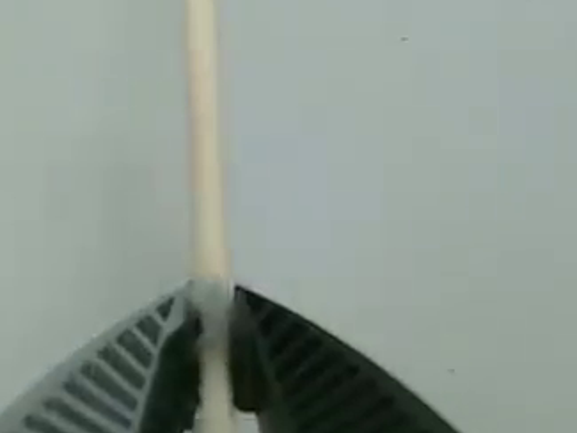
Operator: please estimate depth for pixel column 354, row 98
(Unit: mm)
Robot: 354
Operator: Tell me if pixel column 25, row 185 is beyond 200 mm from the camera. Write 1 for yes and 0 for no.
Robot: 1
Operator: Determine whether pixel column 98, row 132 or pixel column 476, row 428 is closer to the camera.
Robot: pixel column 98, row 132
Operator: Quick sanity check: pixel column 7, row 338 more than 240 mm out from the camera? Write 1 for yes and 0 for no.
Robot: 1
